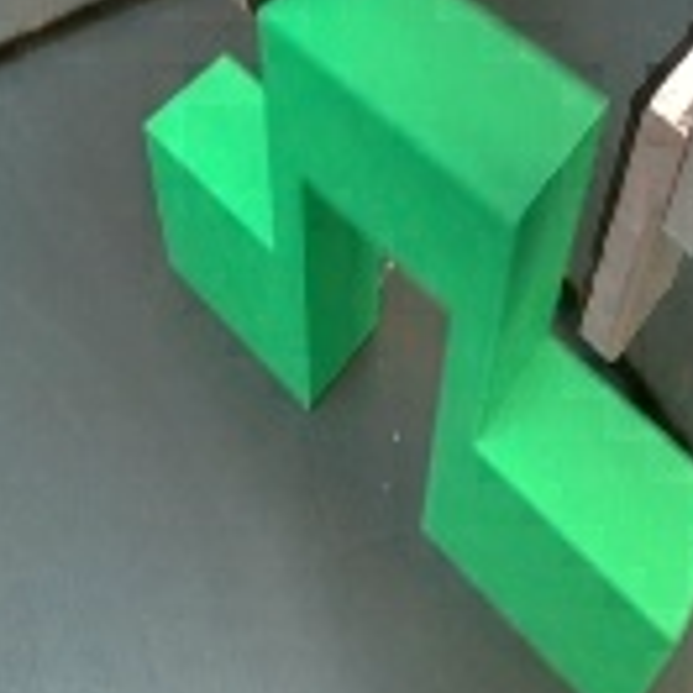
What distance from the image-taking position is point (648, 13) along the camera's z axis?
0.236m

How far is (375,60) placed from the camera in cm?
15.2

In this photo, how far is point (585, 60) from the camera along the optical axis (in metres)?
0.248

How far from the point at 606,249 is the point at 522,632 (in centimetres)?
10.7

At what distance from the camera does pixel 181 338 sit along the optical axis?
245 millimetres

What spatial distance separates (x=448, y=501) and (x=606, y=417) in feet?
0.137

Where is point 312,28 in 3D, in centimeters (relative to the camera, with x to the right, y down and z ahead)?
(-0.6, -4.6, 15.6)

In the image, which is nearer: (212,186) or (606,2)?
(212,186)

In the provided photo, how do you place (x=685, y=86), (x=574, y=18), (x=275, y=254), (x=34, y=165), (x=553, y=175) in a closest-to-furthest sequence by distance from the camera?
(x=685, y=86) < (x=553, y=175) < (x=275, y=254) < (x=574, y=18) < (x=34, y=165)

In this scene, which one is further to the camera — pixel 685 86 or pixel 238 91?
pixel 238 91

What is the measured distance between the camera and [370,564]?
0.216 m

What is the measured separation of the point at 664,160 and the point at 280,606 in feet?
0.448

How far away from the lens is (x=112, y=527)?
21.9 centimetres

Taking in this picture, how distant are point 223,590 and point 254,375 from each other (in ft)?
0.161

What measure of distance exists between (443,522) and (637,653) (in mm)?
54

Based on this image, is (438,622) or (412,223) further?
(438,622)

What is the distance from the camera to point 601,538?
17.1cm

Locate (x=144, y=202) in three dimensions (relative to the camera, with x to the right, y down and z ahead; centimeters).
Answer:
(-6.5, -3.6, 26.9)

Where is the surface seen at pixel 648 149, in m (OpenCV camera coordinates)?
(0.041, -0.020, 0.108)

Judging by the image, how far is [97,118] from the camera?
285 millimetres

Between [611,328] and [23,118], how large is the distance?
0.742 feet

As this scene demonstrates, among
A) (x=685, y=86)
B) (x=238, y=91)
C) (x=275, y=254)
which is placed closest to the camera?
(x=685, y=86)

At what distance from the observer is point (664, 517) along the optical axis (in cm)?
17.3
